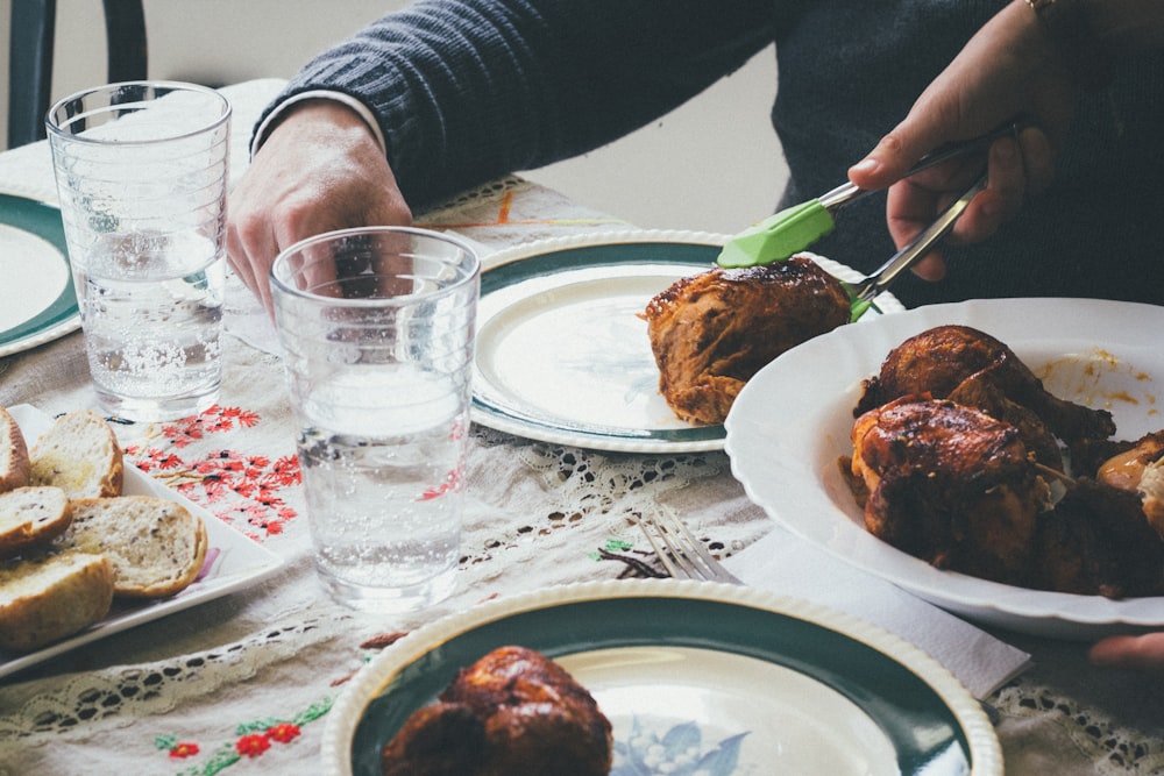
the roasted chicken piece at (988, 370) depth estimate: 854 mm
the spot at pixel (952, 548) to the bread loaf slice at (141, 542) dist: 337 mm
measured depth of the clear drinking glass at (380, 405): 762 mm
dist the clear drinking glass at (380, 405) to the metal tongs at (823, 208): 314 mm
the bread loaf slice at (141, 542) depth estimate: 798 mm
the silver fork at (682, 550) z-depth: 824 mm
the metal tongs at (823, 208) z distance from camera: 978 mm
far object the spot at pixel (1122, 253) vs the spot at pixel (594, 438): the spot at pixel (1122, 253)
